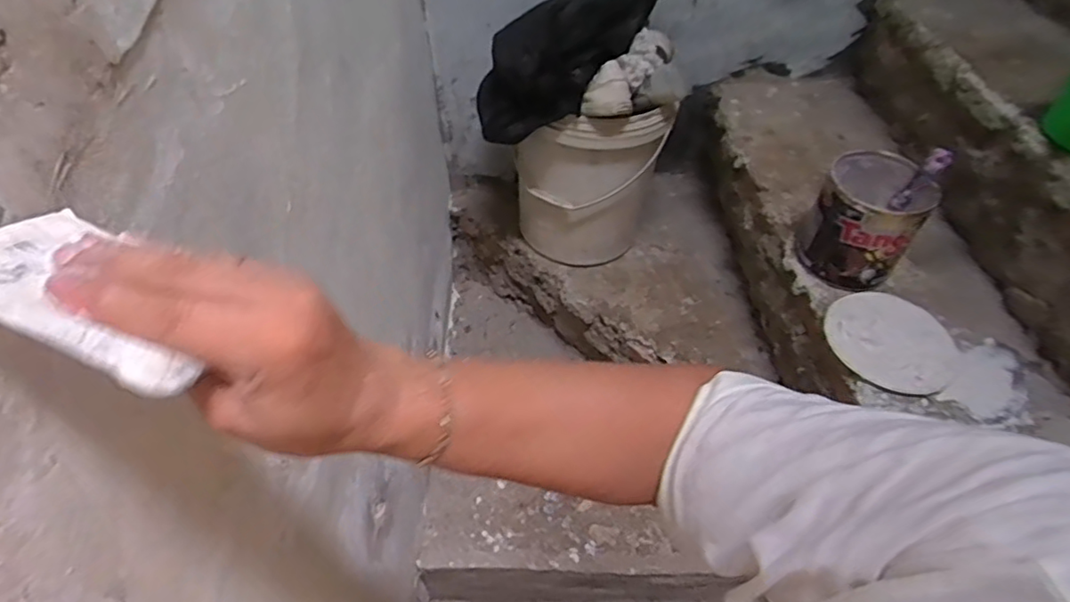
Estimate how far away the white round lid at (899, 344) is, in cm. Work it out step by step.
Edge pixels: (827, 310), (956, 375)
Physical span ≈ 20.6 cm
Apparent span = √((956 − 827)² + (375 − 310)²) = 144 px
Focal length ≈ 600 px
Distance = focal length × physical span ÷ apparent span = 600 × 20.6 ÷ 144 = 85.8 cm
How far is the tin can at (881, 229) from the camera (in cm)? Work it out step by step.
Edge pixels: (933, 150), (857, 292)
Physical span ≈ 25.0 cm
Apparent span = √((933 − 857)² + (292 − 150)²) = 161 px
Distance = focal length × physical span ÷ apparent span = 600 × 25.0 ÷ 161 = 93.2 cm
